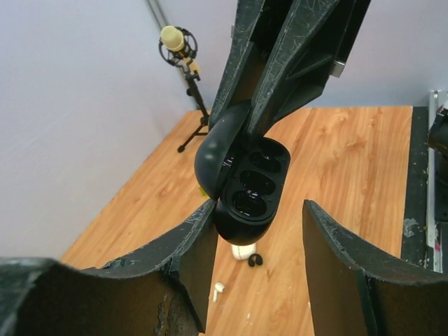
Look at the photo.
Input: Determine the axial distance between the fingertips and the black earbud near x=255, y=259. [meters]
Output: Approximately 0.139 meters.
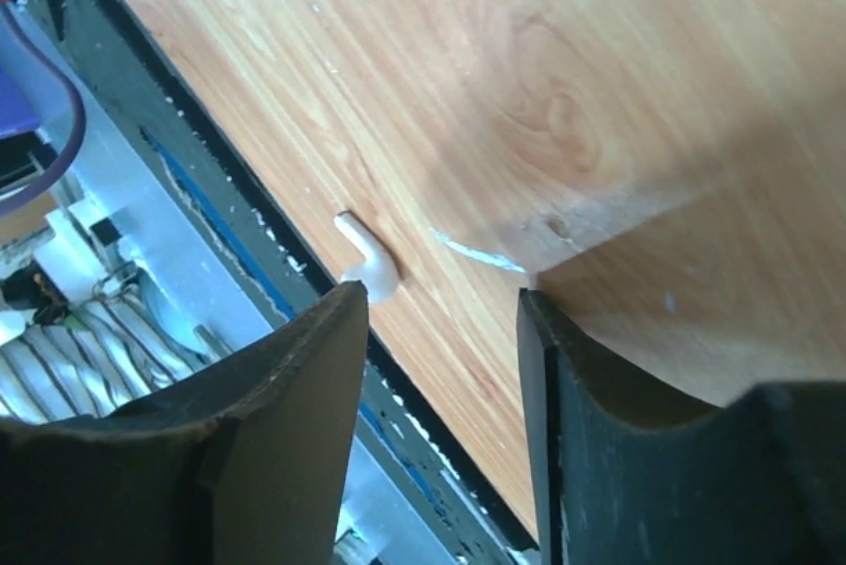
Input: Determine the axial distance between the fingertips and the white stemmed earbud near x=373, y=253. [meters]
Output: Approximately 0.039 meters.
